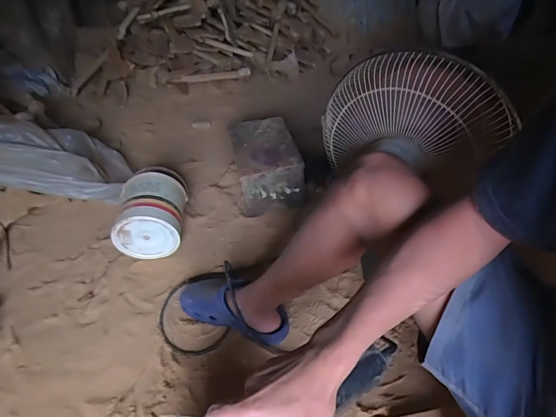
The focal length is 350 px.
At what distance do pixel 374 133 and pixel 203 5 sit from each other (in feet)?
3.90

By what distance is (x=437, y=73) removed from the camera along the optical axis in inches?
20.43

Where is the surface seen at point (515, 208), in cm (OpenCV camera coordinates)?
(22.1, 0.0, 32.5)

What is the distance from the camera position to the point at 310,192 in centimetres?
114.9

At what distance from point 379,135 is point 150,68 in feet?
4.21

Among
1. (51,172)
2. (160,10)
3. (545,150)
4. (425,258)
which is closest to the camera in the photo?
(545,150)

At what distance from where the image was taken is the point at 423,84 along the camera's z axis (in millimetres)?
529

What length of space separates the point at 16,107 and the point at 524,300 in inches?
64.96

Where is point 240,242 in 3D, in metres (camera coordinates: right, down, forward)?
(-0.110, 0.098, 1.022)

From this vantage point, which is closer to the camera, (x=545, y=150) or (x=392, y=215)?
(x=545, y=150)

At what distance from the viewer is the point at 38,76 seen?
5.075ft

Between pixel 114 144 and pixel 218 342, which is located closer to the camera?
pixel 218 342

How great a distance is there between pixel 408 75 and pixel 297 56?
1.28 metres

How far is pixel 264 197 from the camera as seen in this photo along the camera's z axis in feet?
3.49

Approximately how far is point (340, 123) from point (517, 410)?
488 millimetres

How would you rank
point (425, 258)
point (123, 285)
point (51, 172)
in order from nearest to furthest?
point (425, 258) → point (123, 285) → point (51, 172)

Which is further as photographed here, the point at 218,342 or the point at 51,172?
the point at 51,172

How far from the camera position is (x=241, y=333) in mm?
781

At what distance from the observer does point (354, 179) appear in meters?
0.48

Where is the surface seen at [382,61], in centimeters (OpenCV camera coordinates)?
(16.8, -23.6, 56.5)

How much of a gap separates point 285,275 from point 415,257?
0.30 metres

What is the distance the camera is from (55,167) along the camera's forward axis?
103.6 cm

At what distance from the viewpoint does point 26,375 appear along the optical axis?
2.492ft
